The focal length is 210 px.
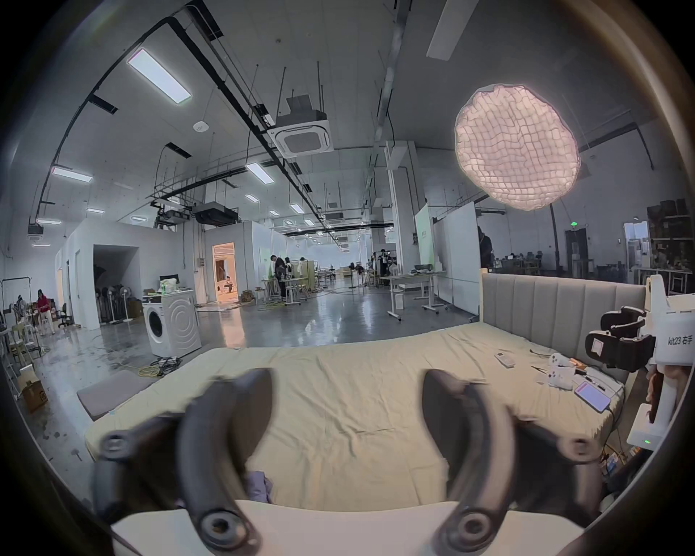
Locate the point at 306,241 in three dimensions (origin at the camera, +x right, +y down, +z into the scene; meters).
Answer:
(-1.590, -1.403, 7.642)

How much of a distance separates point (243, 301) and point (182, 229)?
149.20 inches

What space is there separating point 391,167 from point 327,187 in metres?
3.725

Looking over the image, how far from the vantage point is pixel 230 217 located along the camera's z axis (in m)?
6.516

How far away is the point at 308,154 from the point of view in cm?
354.0

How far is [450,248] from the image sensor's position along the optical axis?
3.631m

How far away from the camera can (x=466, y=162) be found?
1.126 metres

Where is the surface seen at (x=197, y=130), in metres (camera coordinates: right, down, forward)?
(-2.304, -2.270, 2.030)

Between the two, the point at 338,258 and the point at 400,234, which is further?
the point at 338,258

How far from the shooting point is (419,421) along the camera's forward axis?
1.665 feet

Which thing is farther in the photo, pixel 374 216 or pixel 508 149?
pixel 374 216

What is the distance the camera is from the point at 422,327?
9.242 feet

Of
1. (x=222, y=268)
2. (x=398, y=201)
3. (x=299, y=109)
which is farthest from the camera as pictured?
(x=222, y=268)

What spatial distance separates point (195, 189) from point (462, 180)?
10.400 metres

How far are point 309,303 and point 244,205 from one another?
4.883 metres

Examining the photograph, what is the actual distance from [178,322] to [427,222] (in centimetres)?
475.4

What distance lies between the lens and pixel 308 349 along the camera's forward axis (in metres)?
1.206

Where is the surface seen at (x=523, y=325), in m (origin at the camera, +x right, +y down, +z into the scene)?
(0.974, 0.257, 0.853)

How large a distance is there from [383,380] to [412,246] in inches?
227.64

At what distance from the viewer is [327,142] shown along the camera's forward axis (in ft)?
10.530

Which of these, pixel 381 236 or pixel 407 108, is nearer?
pixel 407 108

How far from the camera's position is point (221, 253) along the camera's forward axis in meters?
6.925

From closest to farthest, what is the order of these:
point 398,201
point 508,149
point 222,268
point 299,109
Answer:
point 508,149 < point 299,109 < point 398,201 < point 222,268
